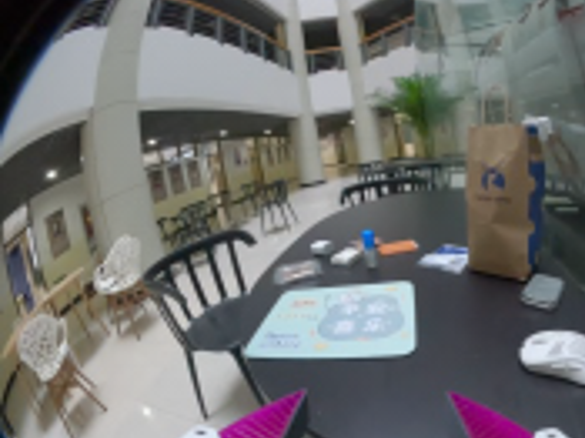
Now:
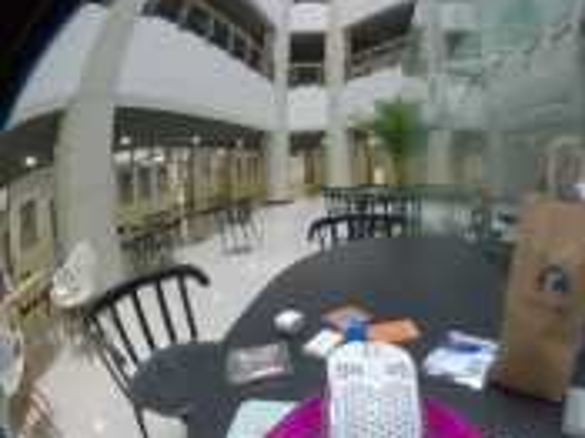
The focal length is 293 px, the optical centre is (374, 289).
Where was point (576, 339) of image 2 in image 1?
[525, 224]
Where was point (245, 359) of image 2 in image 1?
[287, 270]
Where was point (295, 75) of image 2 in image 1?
[313, 61]
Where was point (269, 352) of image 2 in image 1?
[305, 265]
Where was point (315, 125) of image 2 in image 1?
[340, 107]
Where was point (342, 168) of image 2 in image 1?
[372, 145]
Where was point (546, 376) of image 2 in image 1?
[507, 256]
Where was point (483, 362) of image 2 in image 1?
[465, 258]
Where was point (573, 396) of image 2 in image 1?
[537, 279]
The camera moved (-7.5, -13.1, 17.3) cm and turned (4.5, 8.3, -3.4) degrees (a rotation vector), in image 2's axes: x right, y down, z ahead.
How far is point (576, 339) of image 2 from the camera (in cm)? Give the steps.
Match in image 1: (525, 224)
Lens distortion: too large to triangulate
Depth by eye ≈ 32.1 cm
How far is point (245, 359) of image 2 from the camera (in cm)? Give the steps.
Match in image 1: (287, 270)
Lens distortion: too large to triangulate
Depth by eye ≈ 47.5 cm
